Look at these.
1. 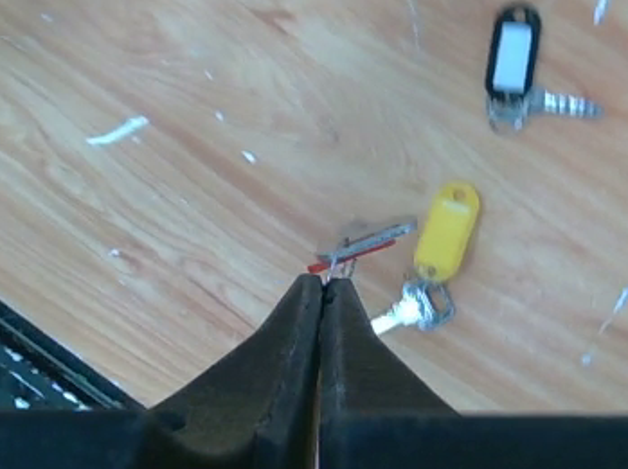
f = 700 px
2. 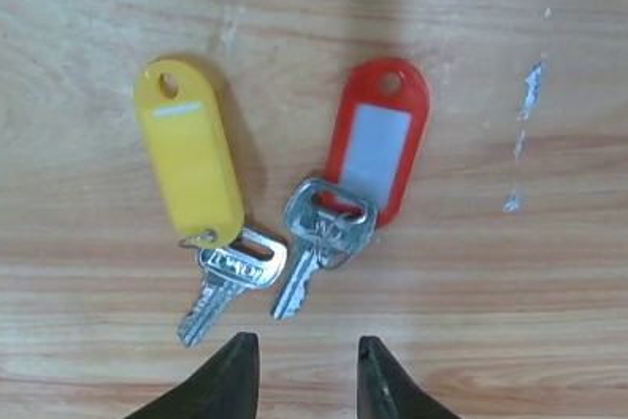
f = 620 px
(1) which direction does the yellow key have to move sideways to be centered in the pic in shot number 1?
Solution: Left.
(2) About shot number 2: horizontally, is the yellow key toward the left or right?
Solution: Left.
